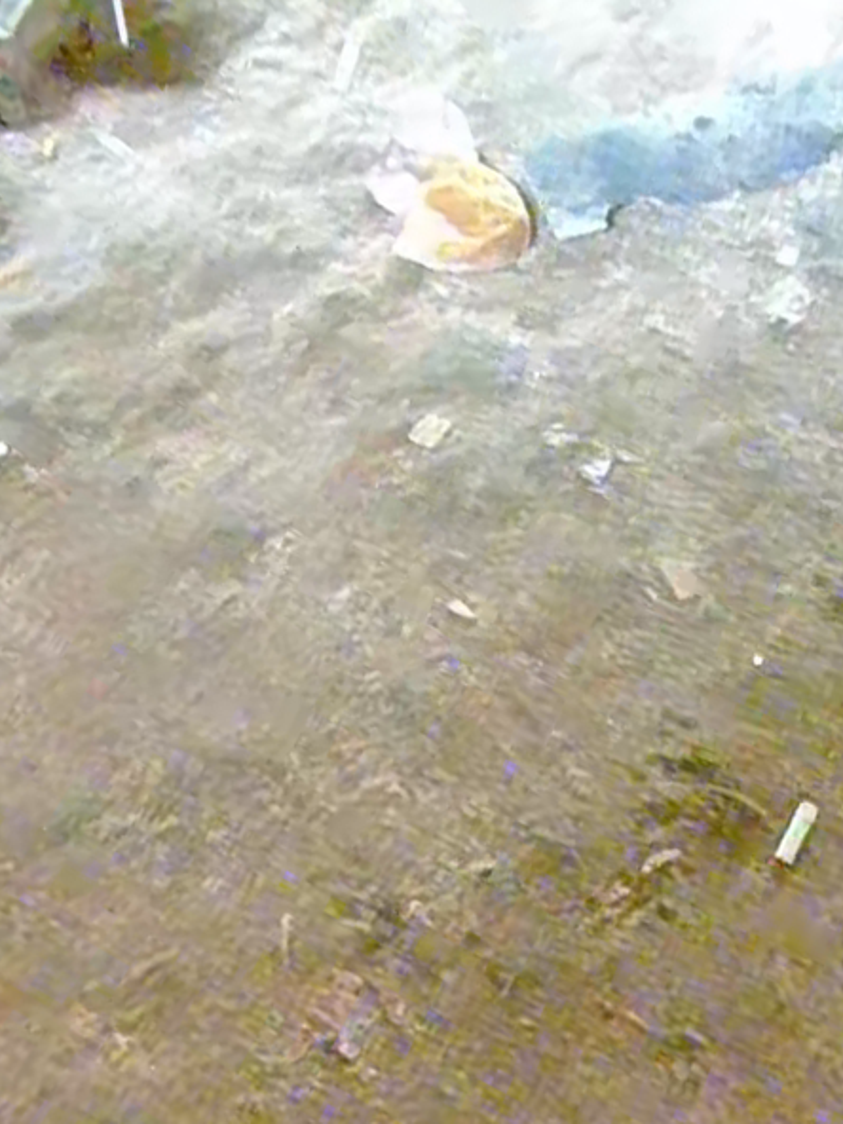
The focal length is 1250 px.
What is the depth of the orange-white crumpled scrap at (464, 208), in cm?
105.2
